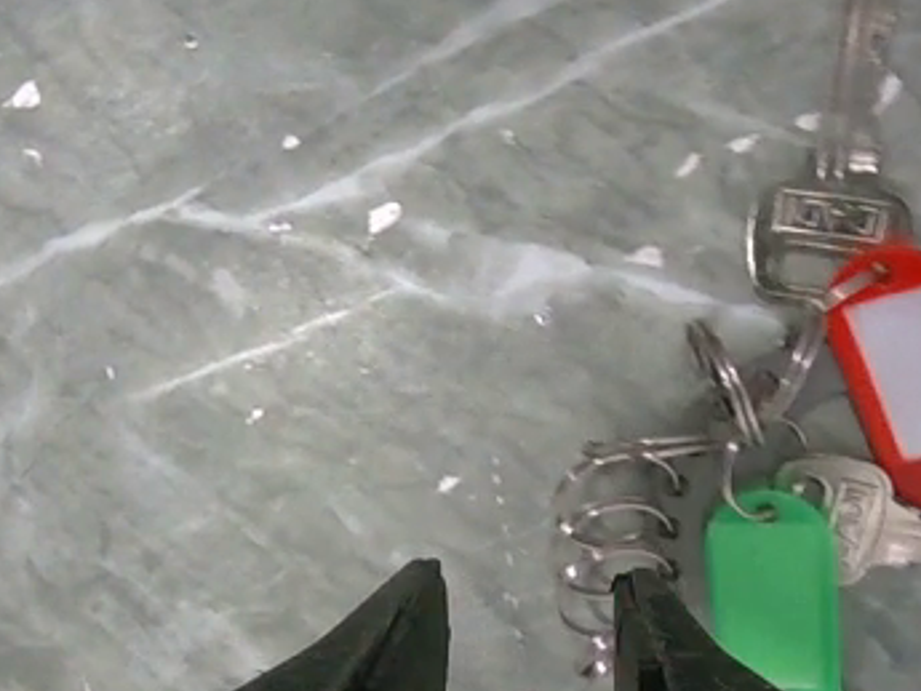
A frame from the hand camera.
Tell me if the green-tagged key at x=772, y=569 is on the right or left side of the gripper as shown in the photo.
right
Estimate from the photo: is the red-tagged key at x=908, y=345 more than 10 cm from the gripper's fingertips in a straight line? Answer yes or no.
No.
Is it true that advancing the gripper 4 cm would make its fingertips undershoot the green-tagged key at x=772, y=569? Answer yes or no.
No.
